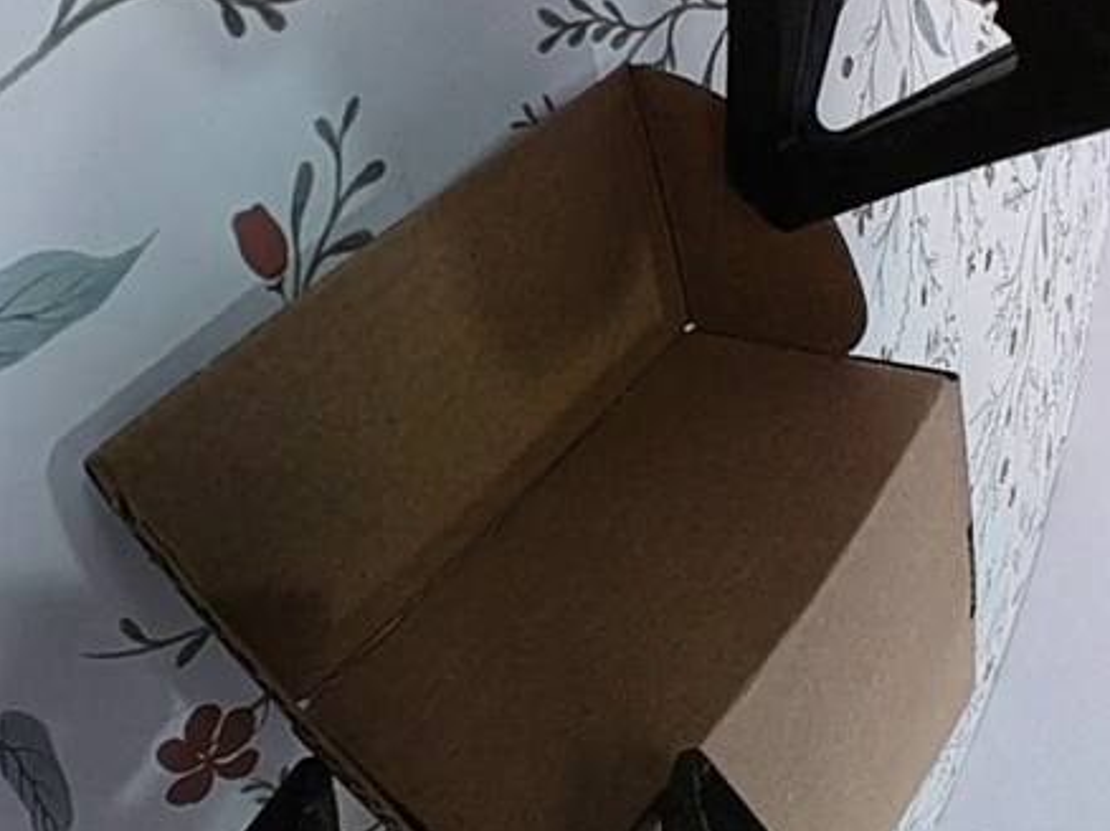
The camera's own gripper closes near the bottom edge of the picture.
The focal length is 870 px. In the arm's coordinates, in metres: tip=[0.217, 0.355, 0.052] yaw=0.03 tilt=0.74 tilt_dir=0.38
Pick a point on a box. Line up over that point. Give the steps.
Box: pixel (553, 505)
Spot straight below the gripper: (325, 666)
Gap right in the picture ≈ 0.042 m
Gap up in the picture ≈ 0.017 m
Picture right, in the arm's axes = (cos(yaw), sin(yaw)) = (cos(0.03), sin(0.03)) = (1.000, 0.030)
Picture up, in the arm's axes = (-sin(yaw), cos(yaw)) = (-0.030, 1.000)
Move = gap right × picture right + gap up × picture up = 0.042 × (1.000, 0.030) + 0.017 × (-0.030, 1.000) = (0.041, 0.018) m
Target = tip + move = (0.217, 0.355) + (0.041, 0.018) = (0.258, 0.373) m
Length of the move = √(0.041² + 0.018²) = 0.045 m
Lined up already (within 0.02 m)? 0.045 ≥ 0.02, so no
